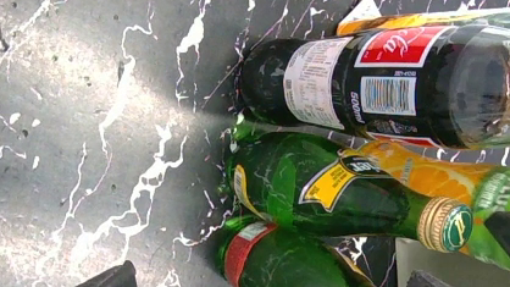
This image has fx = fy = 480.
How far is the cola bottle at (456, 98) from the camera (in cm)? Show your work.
Physical span ≈ 5.7 cm
Endpoints: (456, 25), (456, 147)
Apparent span = 147 - 25 = 122 px
Depth = focal length × physical span / apparent span = 480 × 5.7 / 122 = 22.4 cm
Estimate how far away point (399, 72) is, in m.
0.23
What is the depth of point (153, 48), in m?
0.32
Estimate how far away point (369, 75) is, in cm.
24.6
